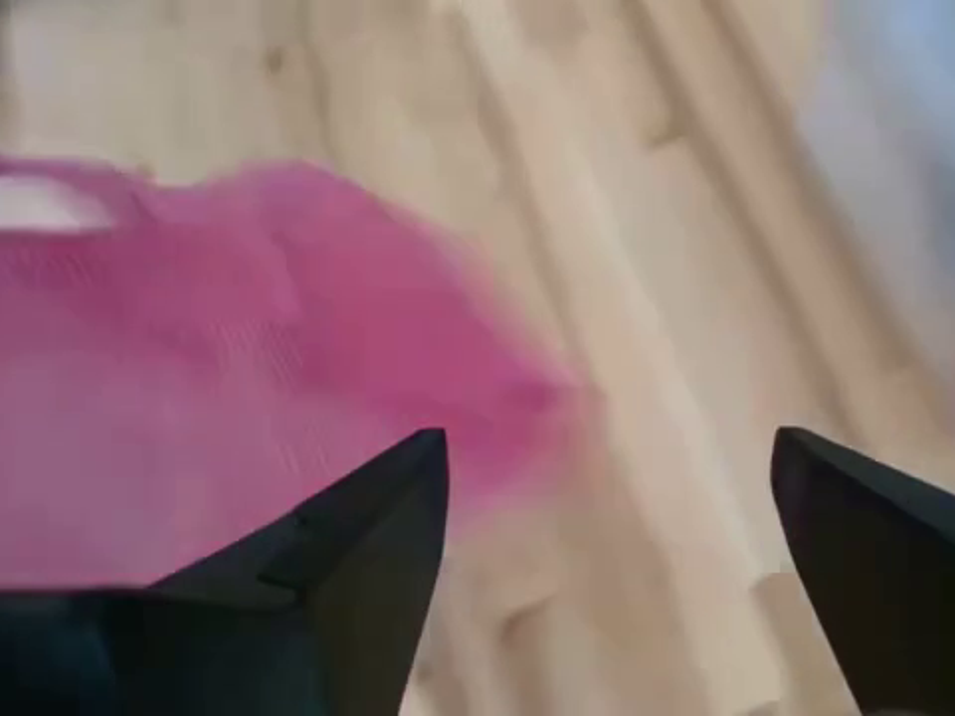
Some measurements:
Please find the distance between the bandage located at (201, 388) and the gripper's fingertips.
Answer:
Approximately 0.329 m
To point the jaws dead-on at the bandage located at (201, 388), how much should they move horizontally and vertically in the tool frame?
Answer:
0.211 m left / 0.090 m down
